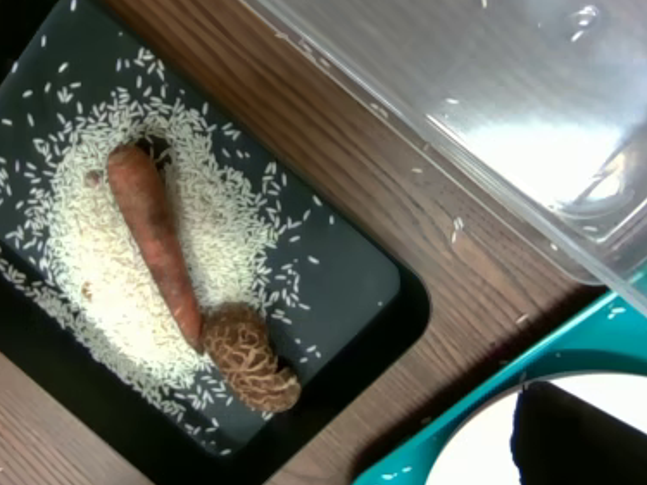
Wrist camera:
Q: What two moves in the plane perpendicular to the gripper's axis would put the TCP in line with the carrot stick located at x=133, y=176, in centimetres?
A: 6.0 to the left, then 4.4 down
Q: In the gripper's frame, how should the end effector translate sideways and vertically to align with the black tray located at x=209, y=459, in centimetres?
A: 2.4 to the left, then 22.2 down
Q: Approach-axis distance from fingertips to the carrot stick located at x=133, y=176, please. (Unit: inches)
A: 7.9
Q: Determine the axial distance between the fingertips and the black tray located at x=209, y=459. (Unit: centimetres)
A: 17.1
